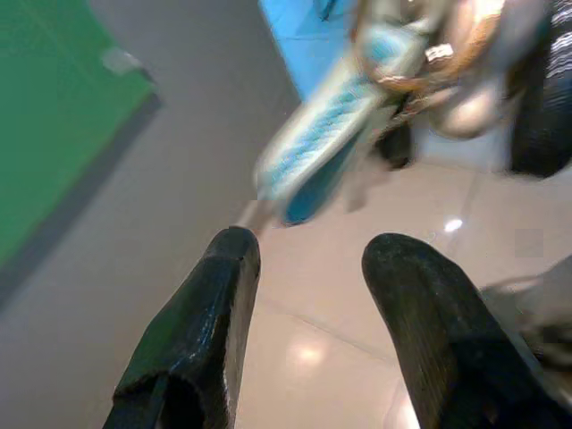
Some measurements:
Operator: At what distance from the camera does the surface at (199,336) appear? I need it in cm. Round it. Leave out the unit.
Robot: 6
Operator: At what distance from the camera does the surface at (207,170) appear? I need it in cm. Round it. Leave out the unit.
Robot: 84
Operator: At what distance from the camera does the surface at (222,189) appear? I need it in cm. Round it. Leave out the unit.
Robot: 89
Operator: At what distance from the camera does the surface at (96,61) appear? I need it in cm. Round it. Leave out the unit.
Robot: 57
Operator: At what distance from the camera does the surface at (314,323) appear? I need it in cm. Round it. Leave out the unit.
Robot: 90
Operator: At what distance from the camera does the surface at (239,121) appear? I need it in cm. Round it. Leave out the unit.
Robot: 88
